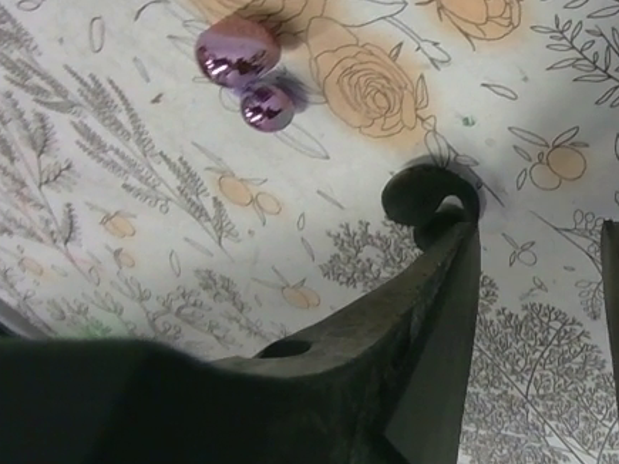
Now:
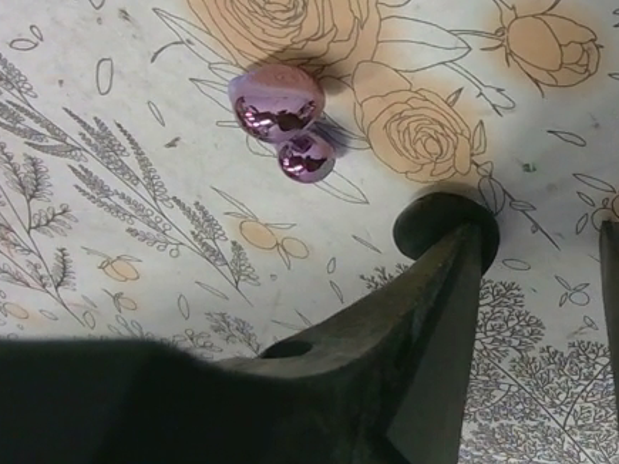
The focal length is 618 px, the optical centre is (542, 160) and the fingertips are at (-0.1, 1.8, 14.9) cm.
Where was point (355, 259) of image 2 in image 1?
[321, 216]
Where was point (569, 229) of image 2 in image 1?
[511, 185]
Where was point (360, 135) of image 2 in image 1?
[317, 90]
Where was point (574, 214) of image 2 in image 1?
[513, 169]
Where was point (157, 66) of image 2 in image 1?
[139, 24]
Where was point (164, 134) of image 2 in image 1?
[149, 90]
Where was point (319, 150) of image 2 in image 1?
[278, 101]
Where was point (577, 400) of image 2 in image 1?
[536, 367]
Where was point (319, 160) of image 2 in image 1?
[277, 111]
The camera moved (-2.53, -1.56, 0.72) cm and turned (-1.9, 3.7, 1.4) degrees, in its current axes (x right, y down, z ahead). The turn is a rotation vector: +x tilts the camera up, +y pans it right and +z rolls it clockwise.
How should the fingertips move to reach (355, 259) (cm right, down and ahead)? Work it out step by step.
Same point in image 1: (321, 216)
Lens distortion: small
Without the rotation = (321, 216) rotated by (1.9, -3.7, -1.4) degrees = (277, 203)
Disparity in x = 277 - 355 = -78 px
Pixels from centre = 277 - 542 = -265 px
Depth = (focal length * move right - pixels from centre * move ahead) / disparity = (618 * (-2.53) - (-265) * 0.72) / (-78) = (-1563.54 - (-190.8)) / (-78) = -1372.74 / (-78) = 17.6 cm
Right of the camera = (x - centre x) * depth / focal length = (355 - 542) * 17.6 / 618 = -5.3 cm
Down from the camera = (y - centre y) * depth / focal length = (259 - 160) * 17.6 / 618 = 2.8 cm
Offset = (right, down, depth) - fingertips = (-5.3, 2.8, 17.6) - (-0.1, 1.8, 14.9) = (-5.2, 1.0, 2.7) cm
Would the fingertips close on that exact spot? no
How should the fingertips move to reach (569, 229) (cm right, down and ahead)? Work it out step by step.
Same point in image 1: (511, 185)
Lens distortion: small
Without the rotation = (511, 185) rotated by (1.9, -3.7, -1.4) degrees = (471, 166)
Disparity in x = 471 - 569 = -98 px
Pixels from centre = 471 - 542 = -71 px
Depth = (focal length * move right - pixels from centre * move ahead) / disparity = (618 * (-2.53) - (-71) * 0.72) / (-98) = (-1563.54 - (-51.12)) / (-98) = -1512.42 / (-98) = 15.4 cm
Right of the camera = (x - centre x) * depth / focal length = (569 - 542) * 15.4 / 618 = 0.7 cm
Down from the camera = (y - centre y) * depth / focal length = (229 - 160) * 15.4 / 618 = 1.7 cm
Offset = (right, down, depth) - fingertips = (0.7, 1.7, 15.4) - (-0.1, 1.8, 14.9) = (0.8, -0.1, 0.5) cm
Would the fingertips close on that exact spot? yes
